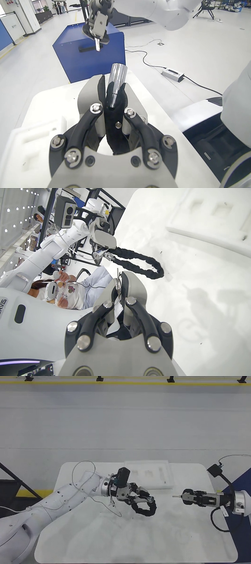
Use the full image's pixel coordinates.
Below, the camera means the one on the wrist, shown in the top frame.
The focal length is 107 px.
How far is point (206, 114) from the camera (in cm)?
63.7
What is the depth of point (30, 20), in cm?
471.0
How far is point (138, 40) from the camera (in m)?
2.782
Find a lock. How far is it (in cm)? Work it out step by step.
Pixel: (116, 78)
Endpoints: (110, 107), (120, 63)
Size in the image = sqrt((120 - 110)^2 + (107 - 63)^2) = 45 px
True size ≈ 5.2 cm
Depth = focal length * true size / size in the image = 107 * 5.2 / 45 = 12.4 cm
